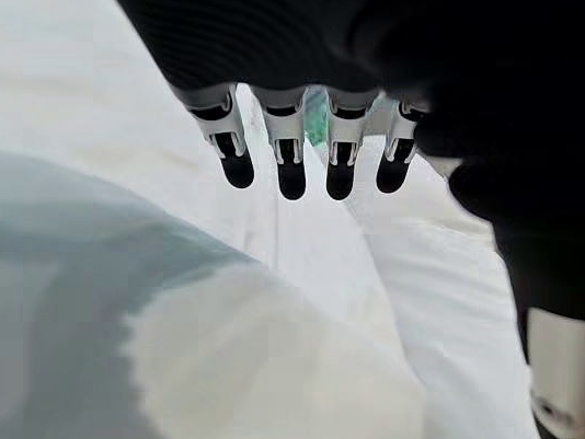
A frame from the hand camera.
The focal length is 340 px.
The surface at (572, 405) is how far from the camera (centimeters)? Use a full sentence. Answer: From the lens, the surface at (572, 405) is about 6.3 cm away.
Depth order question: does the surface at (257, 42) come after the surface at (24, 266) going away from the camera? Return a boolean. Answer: False
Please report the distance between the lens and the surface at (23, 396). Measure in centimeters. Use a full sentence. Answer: As far as I can tell, the surface at (23, 396) is 12.4 cm from the camera.
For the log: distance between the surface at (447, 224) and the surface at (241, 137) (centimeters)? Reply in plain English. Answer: Straight-line distance, the surface at (447, 224) to the surface at (241, 137): 47.4 cm.
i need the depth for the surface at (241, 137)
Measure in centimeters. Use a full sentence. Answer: The z-distance from the camera to the surface at (241, 137) is 15.4 cm.
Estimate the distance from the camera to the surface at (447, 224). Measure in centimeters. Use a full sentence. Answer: The z-distance from the camera to the surface at (447, 224) is 54.0 cm.
